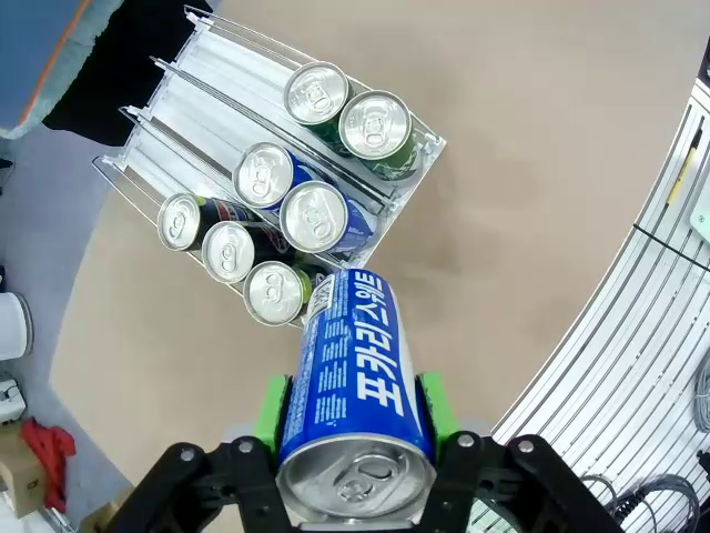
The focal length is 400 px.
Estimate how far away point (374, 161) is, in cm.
27.8
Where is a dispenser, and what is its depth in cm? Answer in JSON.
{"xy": [212, 83], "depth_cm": 44.9}
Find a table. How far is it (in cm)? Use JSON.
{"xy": [533, 132], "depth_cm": 37.6}
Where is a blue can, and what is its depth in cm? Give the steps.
Location: (352, 343)
Edges: (288, 395), (423, 395)
Size in the image = 423 − 288 = 135 px
Actual size ≈ 4.7 cm
Depth = focal length × actual size ÷ size in the image = 400 × 4.7 ÷ 135 = 13.9 cm
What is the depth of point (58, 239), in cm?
165.2
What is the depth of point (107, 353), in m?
0.521
